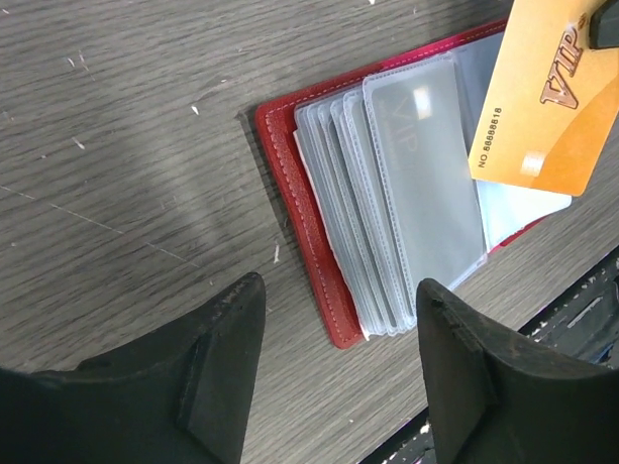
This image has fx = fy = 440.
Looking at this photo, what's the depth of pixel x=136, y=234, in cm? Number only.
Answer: 14.1
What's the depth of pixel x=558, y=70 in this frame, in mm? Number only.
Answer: 158
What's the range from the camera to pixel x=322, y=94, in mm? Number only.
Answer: 155
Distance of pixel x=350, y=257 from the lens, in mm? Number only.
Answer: 160
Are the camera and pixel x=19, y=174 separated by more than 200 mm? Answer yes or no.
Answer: no
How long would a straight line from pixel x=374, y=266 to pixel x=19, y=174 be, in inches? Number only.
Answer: 4.5
